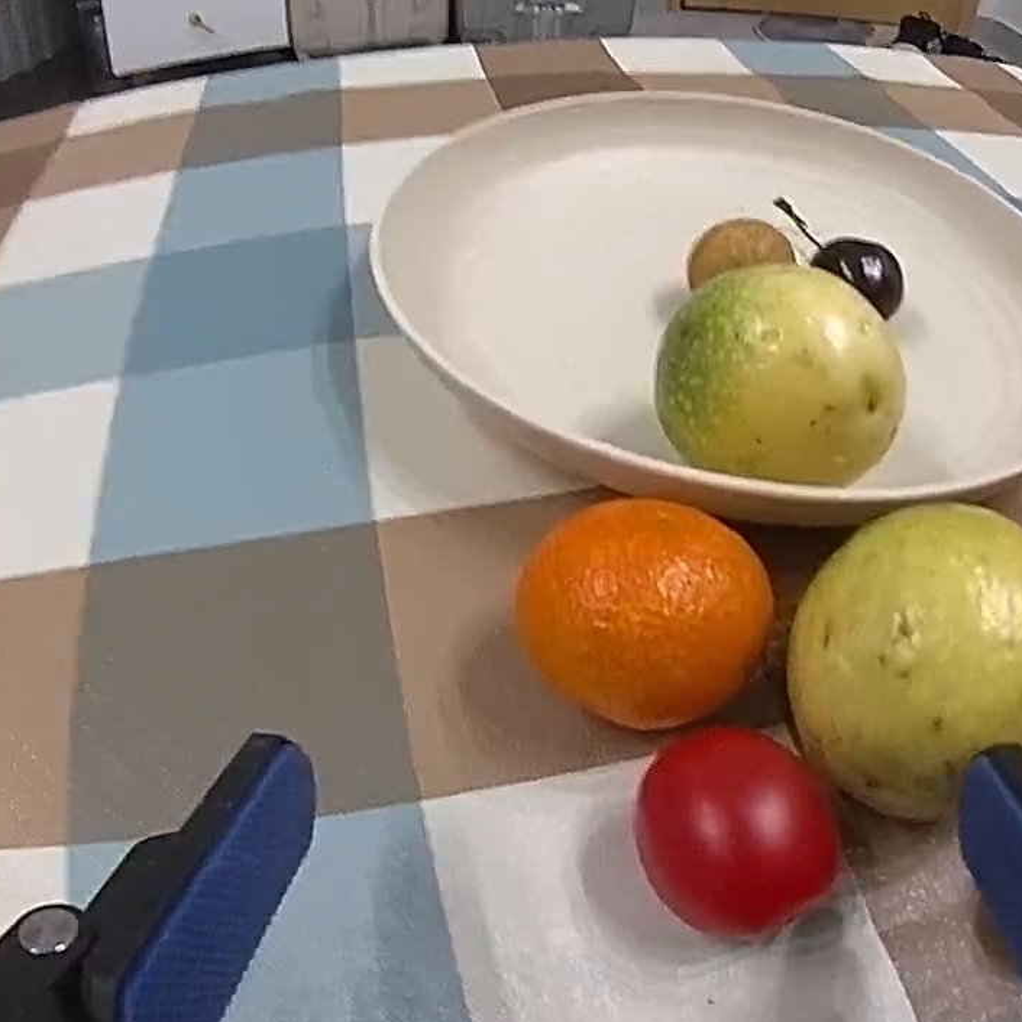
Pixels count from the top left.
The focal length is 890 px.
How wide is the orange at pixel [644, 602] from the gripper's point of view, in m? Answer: 0.039 meters
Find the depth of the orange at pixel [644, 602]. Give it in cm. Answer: 12.8 centimeters or so.
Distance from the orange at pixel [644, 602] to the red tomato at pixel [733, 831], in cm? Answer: My estimate is 3.6 centimeters.
